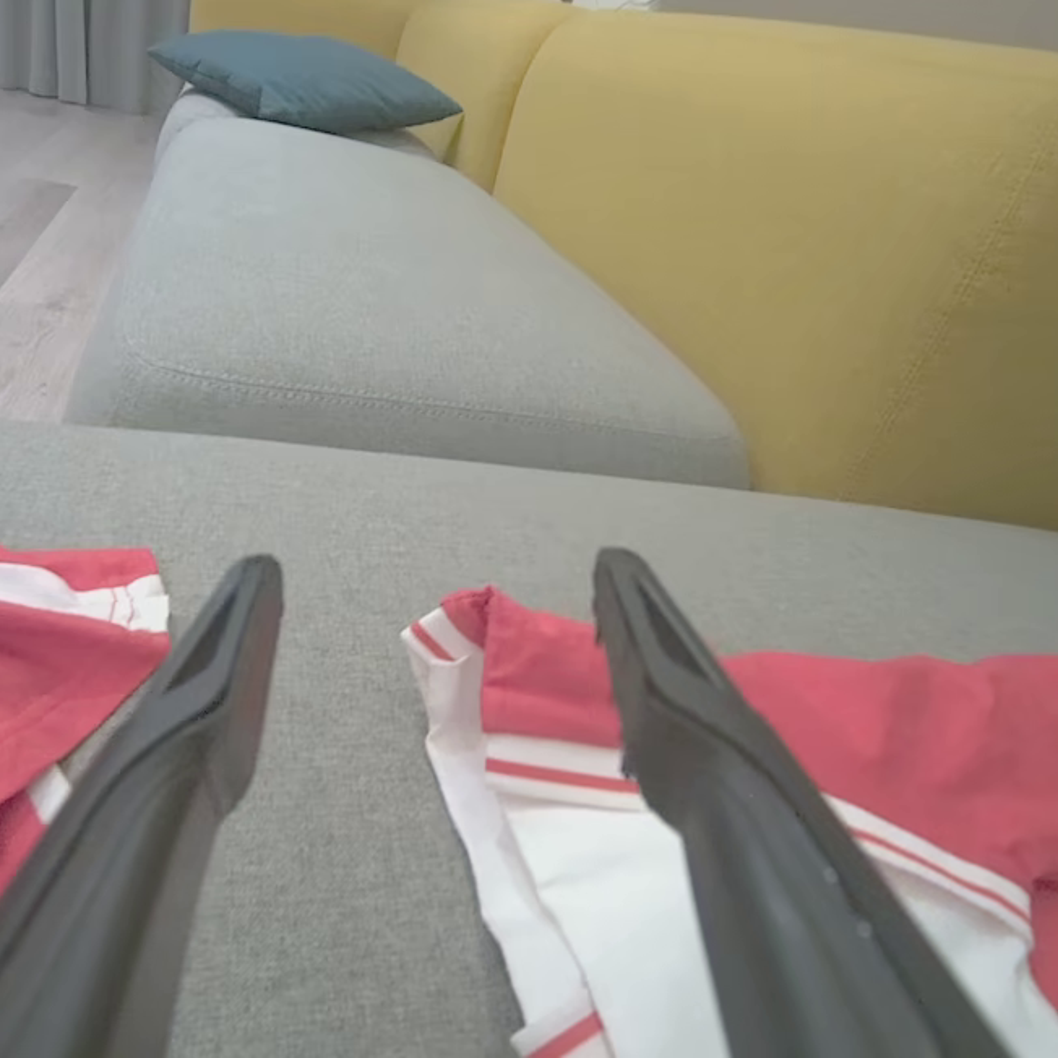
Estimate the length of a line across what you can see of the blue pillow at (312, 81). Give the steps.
Real size ≈ 64.5 cm
Endpoints: (151, 48), (458, 111)
Size in the image = √((458 − 151)² + (111 − 48)²) = 313 px
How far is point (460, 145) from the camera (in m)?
1.69
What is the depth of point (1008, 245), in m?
0.56
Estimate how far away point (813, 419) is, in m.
0.69
